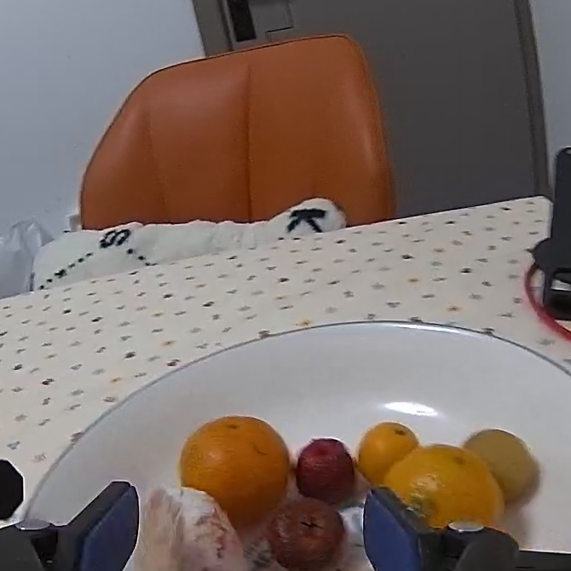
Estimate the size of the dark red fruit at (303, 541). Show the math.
Actual size ≈ 2.6 cm
Endpoints: (282, 566), (336, 507)
Size in the image = √((336 - 282)² + (566 - 507)²) = 80 px
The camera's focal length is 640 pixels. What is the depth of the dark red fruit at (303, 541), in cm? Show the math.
Distance from the camera = focal length · actual size / size in the image = 640 · 2.6 / 80 = 20.8 cm
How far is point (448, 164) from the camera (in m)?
1.658
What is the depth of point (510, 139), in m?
1.609
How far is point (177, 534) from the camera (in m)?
0.145
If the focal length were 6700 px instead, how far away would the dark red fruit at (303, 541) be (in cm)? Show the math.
Distance from the camera = focal length · actual size / size in the image = 6700 · 2.6 / 80 = 217.8 cm
